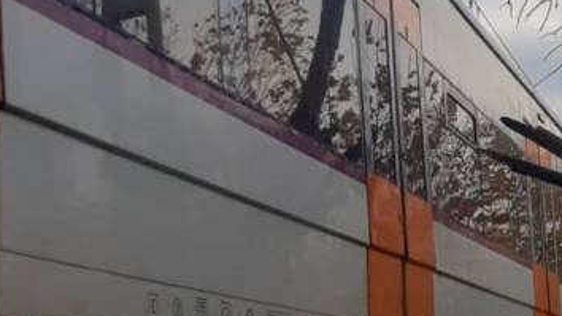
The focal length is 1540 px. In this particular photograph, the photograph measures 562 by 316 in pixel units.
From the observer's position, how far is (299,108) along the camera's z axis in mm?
6041

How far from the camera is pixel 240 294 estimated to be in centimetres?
509

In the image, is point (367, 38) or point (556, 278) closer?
point (367, 38)

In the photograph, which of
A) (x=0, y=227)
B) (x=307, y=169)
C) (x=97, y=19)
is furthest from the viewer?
(x=307, y=169)

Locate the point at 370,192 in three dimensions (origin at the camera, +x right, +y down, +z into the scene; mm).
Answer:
(392, 153, 6742)

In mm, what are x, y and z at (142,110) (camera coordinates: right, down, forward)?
(-399, -137, 4486)

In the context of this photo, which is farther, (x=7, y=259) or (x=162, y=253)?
(x=162, y=253)

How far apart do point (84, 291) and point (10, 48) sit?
68cm

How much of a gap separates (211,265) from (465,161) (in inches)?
179

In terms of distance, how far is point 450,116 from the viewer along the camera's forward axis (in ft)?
29.5

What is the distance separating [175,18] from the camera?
494 cm

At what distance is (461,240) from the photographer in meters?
8.52

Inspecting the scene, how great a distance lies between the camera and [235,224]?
509 cm

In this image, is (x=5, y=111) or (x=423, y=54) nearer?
(x=5, y=111)

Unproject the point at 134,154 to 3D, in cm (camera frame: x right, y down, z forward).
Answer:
(-41, -1, 439)

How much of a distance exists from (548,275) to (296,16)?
5.71 metres

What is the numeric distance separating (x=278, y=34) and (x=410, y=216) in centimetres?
172

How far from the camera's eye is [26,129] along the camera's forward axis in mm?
3834

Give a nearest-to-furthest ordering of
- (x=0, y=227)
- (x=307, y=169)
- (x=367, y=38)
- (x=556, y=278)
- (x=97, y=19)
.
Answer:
(x=0, y=227) → (x=97, y=19) → (x=307, y=169) → (x=367, y=38) → (x=556, y=278)

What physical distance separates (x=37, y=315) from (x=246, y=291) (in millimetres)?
1418

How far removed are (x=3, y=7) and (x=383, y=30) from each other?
389 centimetres

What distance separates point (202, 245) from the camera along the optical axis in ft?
15.8

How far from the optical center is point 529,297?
10.3 meters
